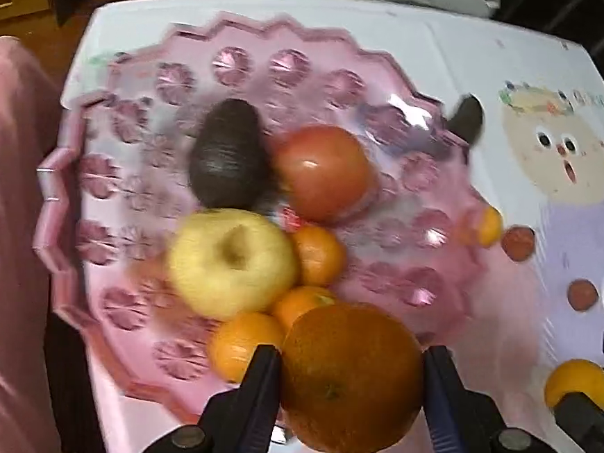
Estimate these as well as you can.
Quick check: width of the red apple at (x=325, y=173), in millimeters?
56 mm
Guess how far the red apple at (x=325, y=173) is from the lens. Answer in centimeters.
25.9 cm
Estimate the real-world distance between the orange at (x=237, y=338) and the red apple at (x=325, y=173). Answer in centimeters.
11.4 cm
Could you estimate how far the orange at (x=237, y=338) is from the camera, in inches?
8.1 in
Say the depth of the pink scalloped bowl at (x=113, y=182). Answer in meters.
0.240 m
